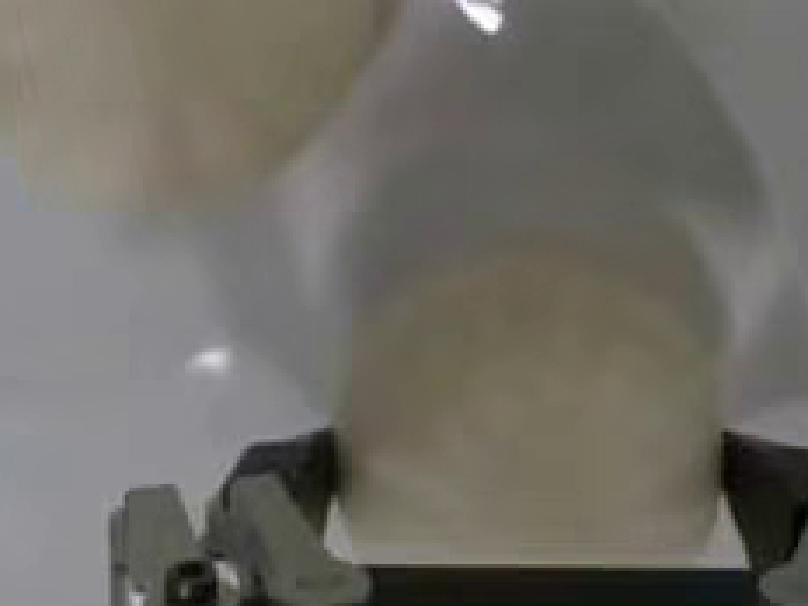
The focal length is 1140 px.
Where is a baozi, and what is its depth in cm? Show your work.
Location: (534, 398)
Endpoints: (343, 391), (722, 391)
Span in pixels = 722 − 343 = 379 px
Actual span ≈ 7.7 cm
Depth = focal length × actual span ÷ span in pixels = 1140 × 7.7 ÷ 379 = 23.2 cm
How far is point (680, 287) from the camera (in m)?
0.248
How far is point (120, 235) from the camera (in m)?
0.239
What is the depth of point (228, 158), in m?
0.222
